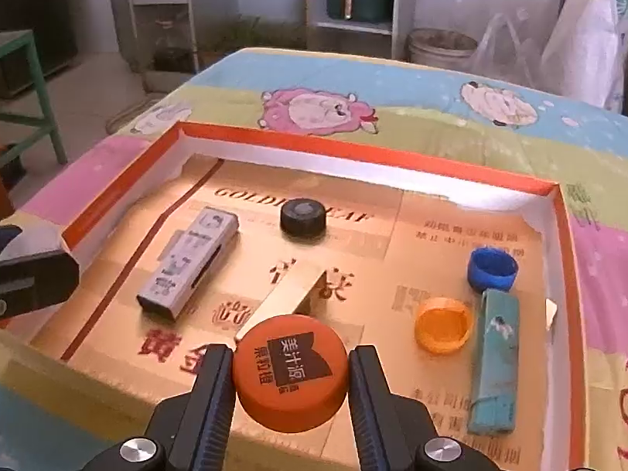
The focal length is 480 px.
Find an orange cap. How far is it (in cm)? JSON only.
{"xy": [290, 384], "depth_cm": 11.1}
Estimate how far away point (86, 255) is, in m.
0.291
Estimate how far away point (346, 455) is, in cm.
19.6
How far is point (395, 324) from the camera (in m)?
0.247
